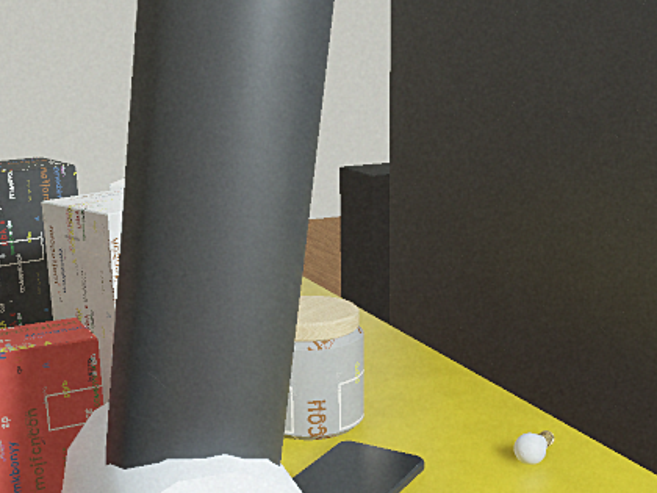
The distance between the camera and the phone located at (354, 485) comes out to sixty-four centimetres.
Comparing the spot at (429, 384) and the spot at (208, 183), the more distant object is the spot at (429, 384).
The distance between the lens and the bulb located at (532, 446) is sixty-eight centimetres.
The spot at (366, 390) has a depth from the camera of eighty-four centimetres.
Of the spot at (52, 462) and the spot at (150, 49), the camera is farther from the spot at (52, 462).
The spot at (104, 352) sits fifty-two centimetres from the camera.
